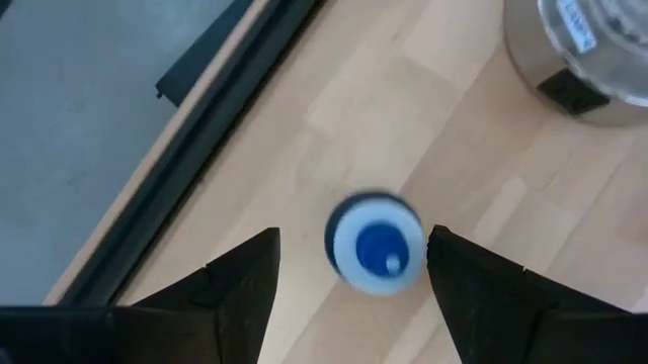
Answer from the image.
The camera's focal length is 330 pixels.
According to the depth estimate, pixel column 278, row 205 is 19.2 centimetres from the camera.
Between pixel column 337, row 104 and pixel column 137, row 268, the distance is 15.4 centimetres.
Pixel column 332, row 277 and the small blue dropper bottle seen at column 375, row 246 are 10.1 centimetres apart.
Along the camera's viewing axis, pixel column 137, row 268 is 19.4 centimetres out.
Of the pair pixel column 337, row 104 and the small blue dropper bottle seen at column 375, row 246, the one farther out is pixel column 337, row 104.
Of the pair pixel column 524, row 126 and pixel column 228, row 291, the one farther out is pixel column 524, row 126.
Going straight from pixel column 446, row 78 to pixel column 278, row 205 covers 12.2 centimetres.
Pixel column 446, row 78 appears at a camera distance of 19.0 centimetres.
